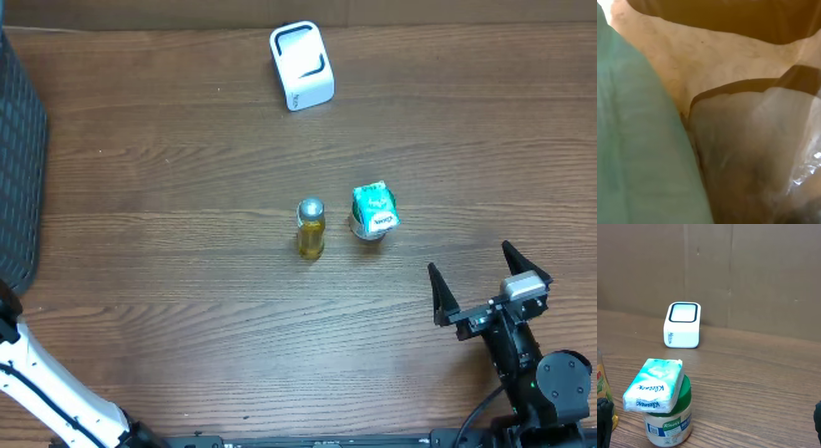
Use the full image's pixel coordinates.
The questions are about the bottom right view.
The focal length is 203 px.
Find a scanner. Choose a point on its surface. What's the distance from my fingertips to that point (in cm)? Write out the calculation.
Where the fingertips would meet: at (717, 409), depth ≈ 9.5 cm
Scanner: at (683, 324), depth ≈ 51.1 cm
Ahead = object depth - fingertip depth = 51.1 - 9.5 = 41.6 cm
Right of the fingertips ≈ -8.7 cm
Down from the fingertips ≈ -6.2 cm
Straight-line distance = sqrt(ahead^2 + right^2 + down^2) = sqrt(41.6^2 + (-8.7)^2 + (-6.2)^2) = 42.9 cm
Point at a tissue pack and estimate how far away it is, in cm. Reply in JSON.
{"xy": [655, 384], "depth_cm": 22.2}
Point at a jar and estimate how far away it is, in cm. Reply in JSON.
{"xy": [669, 422], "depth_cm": 24.8}
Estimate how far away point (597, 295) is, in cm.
78.8
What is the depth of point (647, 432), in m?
0.265
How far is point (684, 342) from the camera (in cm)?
51.7
